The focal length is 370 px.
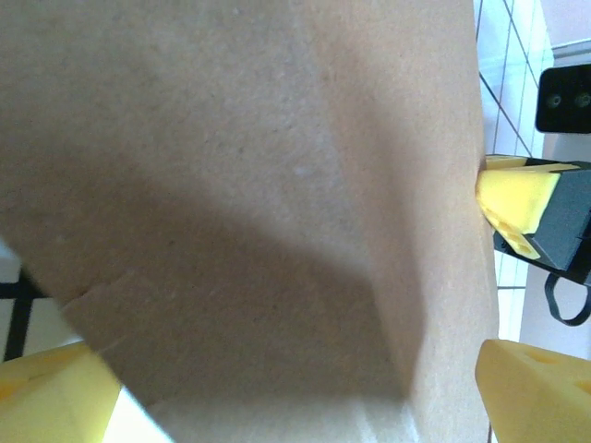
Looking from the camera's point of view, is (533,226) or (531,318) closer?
(533,226)

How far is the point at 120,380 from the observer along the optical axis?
0.087m

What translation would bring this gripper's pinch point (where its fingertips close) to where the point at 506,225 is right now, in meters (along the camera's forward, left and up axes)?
(0.103, -0.114, 0.033)

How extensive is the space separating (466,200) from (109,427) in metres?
0.181

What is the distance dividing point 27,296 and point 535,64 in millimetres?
632

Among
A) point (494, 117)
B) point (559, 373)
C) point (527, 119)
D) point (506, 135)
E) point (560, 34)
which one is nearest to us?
point (559, 373)

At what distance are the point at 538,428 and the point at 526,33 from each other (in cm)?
53.5

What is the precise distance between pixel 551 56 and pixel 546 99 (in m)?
0.490

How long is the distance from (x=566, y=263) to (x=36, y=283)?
25.0 cm

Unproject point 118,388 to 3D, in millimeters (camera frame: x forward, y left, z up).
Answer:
(94, 46, -43)

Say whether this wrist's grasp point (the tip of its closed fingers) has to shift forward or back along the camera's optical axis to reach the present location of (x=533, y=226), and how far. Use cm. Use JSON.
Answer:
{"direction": "forward", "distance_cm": 9.3}

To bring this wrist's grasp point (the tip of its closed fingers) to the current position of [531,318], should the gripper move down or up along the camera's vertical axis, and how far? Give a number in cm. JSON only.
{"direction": "down", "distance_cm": 13.0}

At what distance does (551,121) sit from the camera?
23.9 centimetres

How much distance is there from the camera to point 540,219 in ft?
0.613

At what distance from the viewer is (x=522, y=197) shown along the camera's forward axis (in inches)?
7.34

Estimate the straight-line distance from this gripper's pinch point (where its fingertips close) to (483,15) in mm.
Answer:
367

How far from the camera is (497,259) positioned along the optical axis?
44.4 centimetres

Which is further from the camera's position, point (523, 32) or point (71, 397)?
point (523, 32)

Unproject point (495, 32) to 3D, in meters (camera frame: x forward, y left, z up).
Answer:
(0.362, -0.202, 0.191)

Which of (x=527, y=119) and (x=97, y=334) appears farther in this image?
(x=527, y=119)

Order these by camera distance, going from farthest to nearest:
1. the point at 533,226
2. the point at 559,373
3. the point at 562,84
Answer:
the point at 562,84, the point at 533,226, the point at 559,373

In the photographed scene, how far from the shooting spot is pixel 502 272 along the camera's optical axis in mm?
470

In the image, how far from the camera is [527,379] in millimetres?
76

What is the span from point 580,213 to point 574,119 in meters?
0.072

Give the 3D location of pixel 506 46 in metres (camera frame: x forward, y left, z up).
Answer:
(0.394, -0.232, 0.193)

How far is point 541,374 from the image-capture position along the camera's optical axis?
7.2 centimetres

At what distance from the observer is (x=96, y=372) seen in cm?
8.4
